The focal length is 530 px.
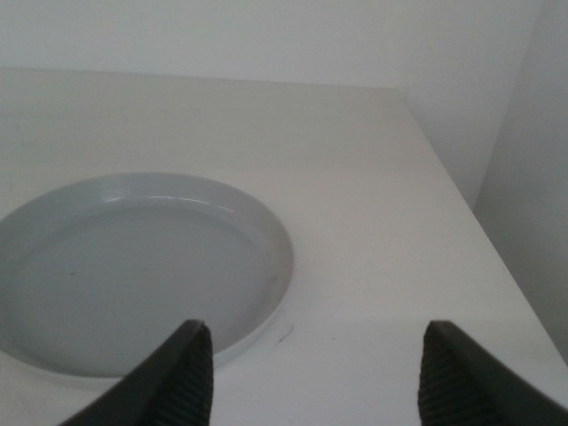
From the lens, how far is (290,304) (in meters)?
0.323

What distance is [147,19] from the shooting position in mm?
580

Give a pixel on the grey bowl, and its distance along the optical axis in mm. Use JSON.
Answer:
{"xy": [127, 272], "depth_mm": 335}

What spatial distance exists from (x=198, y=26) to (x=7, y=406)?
1.458 feet

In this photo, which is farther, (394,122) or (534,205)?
(534,205)

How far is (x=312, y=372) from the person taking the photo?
0.283 m

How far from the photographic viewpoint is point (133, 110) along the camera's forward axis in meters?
0.531

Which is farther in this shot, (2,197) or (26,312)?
(2,197)

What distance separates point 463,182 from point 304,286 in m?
0.465

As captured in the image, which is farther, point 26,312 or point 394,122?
point 394,122

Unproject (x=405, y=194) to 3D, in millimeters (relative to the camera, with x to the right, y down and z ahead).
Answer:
(99, -15, 437)

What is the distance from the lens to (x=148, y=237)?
0.366 m

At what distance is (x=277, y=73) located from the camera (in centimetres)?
62.2

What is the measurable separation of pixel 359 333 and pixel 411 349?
3.0 cm

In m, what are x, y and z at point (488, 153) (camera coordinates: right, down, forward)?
(0.269, -0.079, 0.703)

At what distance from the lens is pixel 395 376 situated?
11.19 inches

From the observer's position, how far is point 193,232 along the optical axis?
37.3cm

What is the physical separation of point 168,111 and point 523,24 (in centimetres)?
40.8
